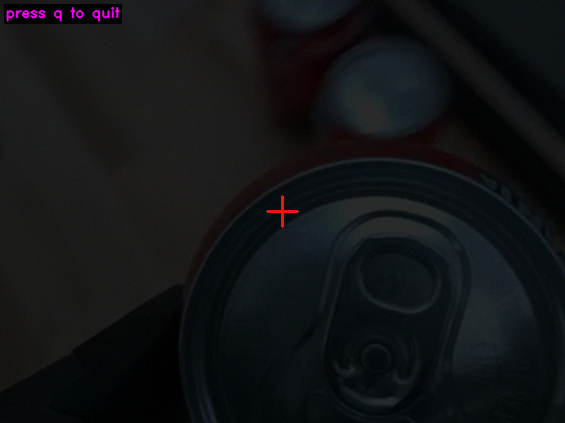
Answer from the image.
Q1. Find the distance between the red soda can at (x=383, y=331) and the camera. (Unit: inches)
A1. 3.1 in

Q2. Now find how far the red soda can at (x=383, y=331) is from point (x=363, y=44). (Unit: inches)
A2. 8.8 in

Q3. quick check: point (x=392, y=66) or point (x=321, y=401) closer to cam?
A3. Point (x=321, y=401)

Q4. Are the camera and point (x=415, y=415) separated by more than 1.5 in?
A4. Yes

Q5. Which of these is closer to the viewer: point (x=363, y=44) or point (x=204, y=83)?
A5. Point (x=363, y=44)

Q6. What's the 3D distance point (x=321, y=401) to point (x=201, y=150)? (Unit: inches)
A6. 13.1 in

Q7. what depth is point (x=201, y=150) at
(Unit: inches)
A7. 15.7 in

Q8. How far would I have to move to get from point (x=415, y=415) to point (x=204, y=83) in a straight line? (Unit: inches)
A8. 14.6 in

